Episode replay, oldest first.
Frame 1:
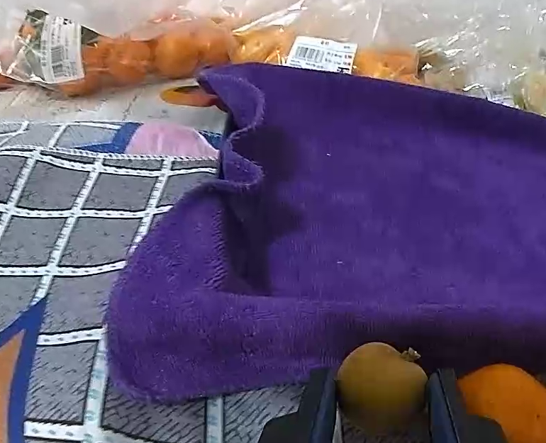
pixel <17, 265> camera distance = 7.2 inches
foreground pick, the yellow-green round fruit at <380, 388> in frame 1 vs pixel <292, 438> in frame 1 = Pixel <292, 438> in frame 1
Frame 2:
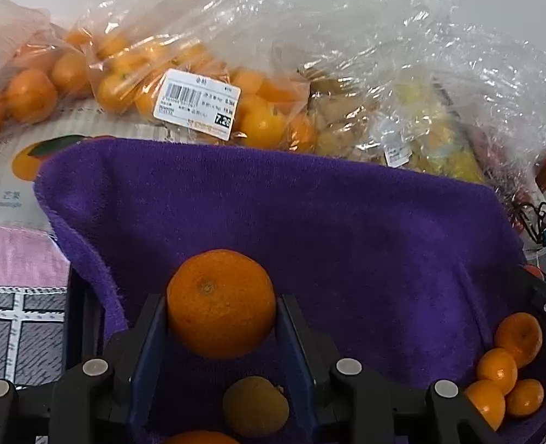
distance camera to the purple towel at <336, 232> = 8.4 inches
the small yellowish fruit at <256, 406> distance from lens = 4.7 inches
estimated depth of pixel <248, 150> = 7.2 inches
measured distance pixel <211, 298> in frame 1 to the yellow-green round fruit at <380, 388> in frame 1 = 2.3 inches
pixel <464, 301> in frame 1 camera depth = 7.3 inches
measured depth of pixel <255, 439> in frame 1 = 5.3 inches
